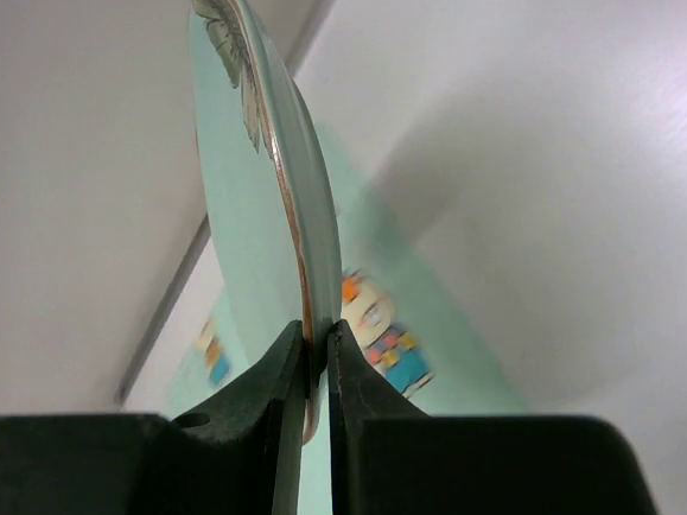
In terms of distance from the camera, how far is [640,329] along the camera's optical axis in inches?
9.94

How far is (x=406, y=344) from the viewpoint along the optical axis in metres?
0.375

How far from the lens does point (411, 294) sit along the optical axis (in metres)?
0.369

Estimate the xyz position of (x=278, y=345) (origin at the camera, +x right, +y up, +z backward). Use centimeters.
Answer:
(-1.6, -2.2, -11.7)

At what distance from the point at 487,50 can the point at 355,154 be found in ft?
0.446

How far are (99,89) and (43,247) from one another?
9.26 inches

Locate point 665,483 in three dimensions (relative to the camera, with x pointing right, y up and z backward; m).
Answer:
(0.172, -0.121, -0.248)

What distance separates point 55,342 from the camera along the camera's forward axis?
0.734m

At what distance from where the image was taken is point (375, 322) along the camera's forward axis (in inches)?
15.75

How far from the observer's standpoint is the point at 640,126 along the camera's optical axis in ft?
0.811

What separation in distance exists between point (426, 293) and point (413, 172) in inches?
3.64

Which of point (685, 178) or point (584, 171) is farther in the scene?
point (584, 171)

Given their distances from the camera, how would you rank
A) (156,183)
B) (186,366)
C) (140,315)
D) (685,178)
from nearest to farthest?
(685,178)
(156,183)
(186,366)
(140,315)

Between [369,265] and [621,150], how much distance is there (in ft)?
0.671

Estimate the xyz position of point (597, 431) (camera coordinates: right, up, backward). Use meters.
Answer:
(0.018, -0.012, -0.033)

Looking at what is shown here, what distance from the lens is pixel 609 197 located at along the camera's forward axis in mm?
260

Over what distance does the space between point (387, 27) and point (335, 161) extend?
0.117 m

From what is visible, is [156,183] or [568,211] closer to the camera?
[568,211]

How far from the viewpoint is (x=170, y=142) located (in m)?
0.498

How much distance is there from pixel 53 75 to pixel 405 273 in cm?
33.3

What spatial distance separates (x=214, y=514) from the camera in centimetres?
4.2

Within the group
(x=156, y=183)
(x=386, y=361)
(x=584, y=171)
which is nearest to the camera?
(x=584, y=171)
